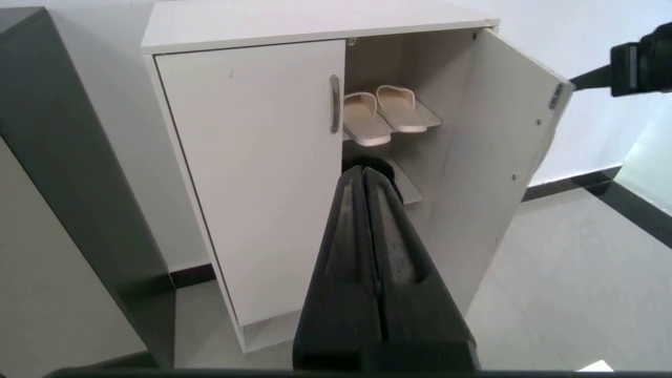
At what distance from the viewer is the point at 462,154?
0.721m

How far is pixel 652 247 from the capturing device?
55.22 inches

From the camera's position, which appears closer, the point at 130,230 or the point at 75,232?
the point at 75,232

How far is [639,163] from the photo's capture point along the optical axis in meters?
1.631

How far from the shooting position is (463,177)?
2.399 ft

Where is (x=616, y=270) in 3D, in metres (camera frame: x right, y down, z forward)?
(1.093, 0.299, 1.298)

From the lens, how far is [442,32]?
2.329ft

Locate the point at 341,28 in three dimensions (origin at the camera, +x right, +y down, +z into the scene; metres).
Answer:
(0.012, -0.258, 0.531)

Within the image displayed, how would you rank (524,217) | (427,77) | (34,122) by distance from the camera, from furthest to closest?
(524,217) → (427,77) → (34,122)

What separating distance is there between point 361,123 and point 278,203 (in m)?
0.243

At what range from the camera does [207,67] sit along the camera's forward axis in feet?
1.624

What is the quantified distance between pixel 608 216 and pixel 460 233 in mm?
1187

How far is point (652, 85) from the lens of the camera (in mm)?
349

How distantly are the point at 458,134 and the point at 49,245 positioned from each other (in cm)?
77.9

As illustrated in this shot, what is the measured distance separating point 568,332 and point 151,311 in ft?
4.136

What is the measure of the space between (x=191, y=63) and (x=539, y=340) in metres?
1.230

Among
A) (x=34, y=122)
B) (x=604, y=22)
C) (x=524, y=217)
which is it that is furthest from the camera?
(x=524, y=217)

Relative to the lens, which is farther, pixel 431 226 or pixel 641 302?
pixel 641 302

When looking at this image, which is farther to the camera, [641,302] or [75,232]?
[641,302]

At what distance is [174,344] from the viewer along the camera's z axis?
949 millimetres

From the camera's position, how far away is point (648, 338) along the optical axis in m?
1.114

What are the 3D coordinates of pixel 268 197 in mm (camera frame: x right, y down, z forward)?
(-137, 10, 706)

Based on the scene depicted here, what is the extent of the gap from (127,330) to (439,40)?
91.3cm
